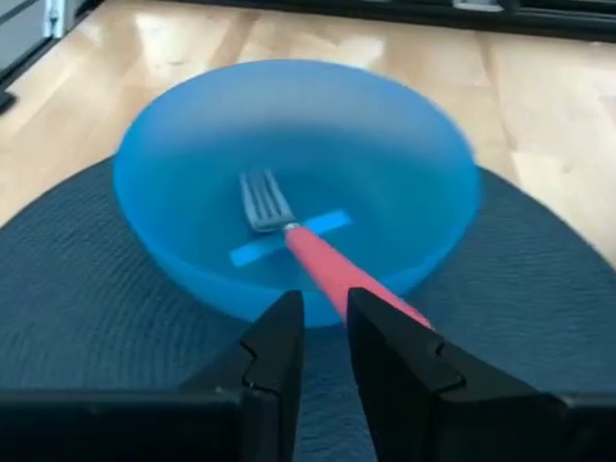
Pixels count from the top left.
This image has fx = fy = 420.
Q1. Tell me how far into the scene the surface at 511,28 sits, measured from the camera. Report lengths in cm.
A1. The depth is 45.5 centimeters.

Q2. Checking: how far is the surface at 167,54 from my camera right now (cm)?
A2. Its depth is about 39.1 centimeters.

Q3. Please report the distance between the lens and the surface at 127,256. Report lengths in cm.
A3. Depth: 23.1 centimeters.

